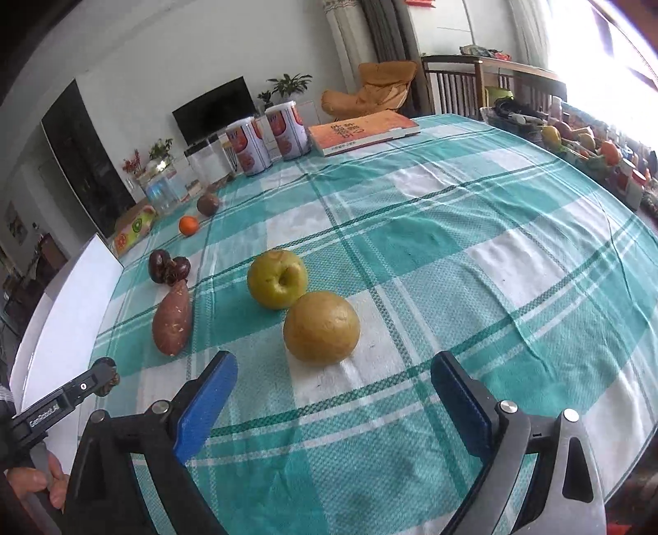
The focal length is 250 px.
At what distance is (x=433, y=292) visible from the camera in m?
0.185

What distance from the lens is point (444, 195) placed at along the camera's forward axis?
263 mm

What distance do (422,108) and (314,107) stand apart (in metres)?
1.111

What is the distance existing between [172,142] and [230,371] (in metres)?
3.124

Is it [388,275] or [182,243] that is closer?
[388,275]

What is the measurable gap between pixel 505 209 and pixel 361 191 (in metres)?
0.179

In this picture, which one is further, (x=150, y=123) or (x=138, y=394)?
(x=150, y=123)

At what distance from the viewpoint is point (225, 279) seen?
0.260 m

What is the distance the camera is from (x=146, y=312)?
0.266 m

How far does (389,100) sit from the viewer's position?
4.447 ft

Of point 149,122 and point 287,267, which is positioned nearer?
point 287,267

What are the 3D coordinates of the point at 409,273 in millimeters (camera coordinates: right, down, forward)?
(64, -8, 203)

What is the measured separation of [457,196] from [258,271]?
232 millimetres

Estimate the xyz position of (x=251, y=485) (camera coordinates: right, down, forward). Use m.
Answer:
(-0.052, 0.129, 0.117)

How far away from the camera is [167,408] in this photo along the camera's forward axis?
64mm

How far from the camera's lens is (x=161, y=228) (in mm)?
450

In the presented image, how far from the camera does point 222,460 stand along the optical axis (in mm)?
131

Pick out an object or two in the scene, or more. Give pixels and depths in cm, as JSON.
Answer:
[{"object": "sweet potato", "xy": [173, 321], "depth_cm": 19.7}]
